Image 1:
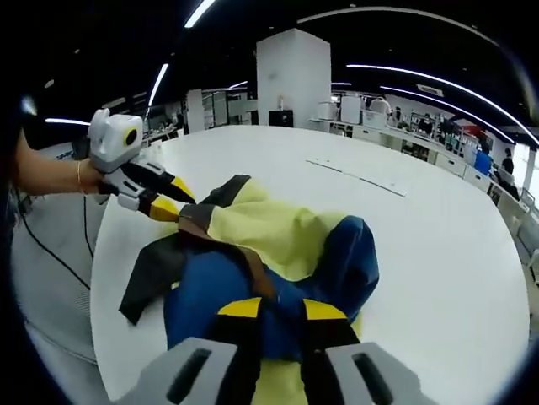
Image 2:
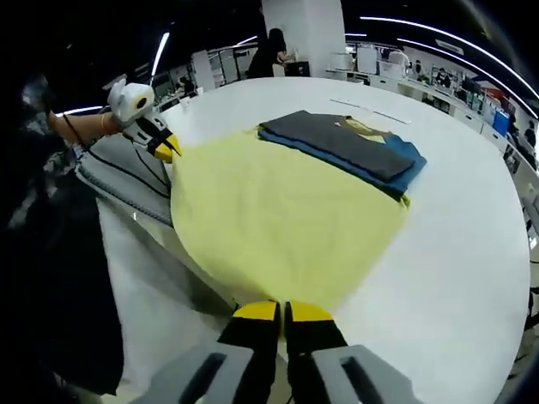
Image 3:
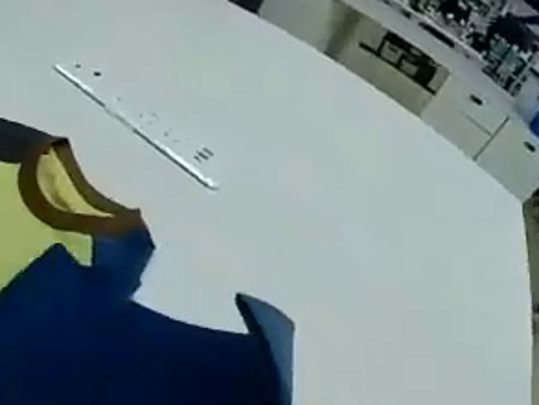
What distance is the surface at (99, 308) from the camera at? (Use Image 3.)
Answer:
Roughly 23.8 centimeters.
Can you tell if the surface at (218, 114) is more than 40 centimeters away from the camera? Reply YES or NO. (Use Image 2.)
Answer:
YES.
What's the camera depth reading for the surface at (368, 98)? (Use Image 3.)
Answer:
Roughly 72.5 centimeters.
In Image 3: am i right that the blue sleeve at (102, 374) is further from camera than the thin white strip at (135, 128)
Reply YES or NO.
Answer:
NO.
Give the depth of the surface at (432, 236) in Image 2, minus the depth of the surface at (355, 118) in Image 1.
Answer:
-180.5 centimeters.
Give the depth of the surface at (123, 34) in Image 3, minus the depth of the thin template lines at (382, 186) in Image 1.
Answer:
20.3 centimeters.
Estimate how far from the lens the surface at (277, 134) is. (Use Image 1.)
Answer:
Roughly 90.3 centimeters.
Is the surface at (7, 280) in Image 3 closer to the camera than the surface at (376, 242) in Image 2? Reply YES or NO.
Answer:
NO.
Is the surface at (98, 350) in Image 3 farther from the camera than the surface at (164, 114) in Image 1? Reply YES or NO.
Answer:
NO.
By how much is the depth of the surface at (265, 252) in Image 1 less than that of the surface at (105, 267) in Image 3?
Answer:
8.2 centimeters.
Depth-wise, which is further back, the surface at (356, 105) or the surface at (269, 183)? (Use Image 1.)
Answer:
The surface at (356, 105).
